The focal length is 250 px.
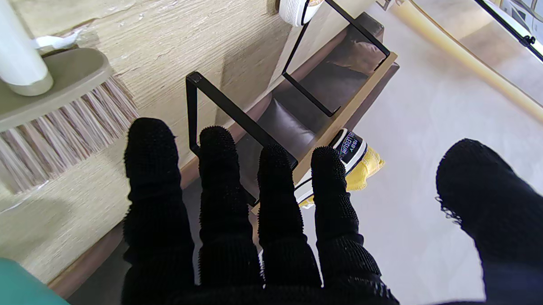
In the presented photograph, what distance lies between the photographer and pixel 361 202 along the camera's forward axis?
20.68 inches

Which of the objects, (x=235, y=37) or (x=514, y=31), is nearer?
(x=235, y=37)

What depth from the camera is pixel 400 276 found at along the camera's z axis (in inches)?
18.80

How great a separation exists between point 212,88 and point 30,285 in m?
0.24

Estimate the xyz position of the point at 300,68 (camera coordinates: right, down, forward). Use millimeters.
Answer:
(79, -224, 647)

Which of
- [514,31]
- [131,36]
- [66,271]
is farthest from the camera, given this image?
[514,31]

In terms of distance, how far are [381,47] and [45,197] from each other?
18.14 inches

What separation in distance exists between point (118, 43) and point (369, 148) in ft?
0.84

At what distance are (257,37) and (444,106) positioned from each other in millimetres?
599

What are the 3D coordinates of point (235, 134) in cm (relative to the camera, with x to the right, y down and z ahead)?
(-7.9, -4.1, 54.8)

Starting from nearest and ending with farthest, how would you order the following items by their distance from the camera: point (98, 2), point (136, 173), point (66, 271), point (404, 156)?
point (136, 173), point (98, 2), point (66, 271), point (404, 156)

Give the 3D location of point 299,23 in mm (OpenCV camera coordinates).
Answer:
(34, -159, 297)

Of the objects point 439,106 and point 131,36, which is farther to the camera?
point 439,106

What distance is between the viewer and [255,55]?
0.38 metres

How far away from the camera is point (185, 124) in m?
0.35

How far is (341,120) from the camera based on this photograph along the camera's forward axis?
298 mm

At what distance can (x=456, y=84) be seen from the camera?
2.352 ft

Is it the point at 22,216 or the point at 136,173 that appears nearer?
the point at 136,173

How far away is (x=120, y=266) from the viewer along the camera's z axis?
0.41 metres

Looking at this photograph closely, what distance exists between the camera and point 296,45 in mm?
504

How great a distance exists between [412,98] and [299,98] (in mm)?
321

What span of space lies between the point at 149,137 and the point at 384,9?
3.191ft

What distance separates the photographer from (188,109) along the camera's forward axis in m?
0.32
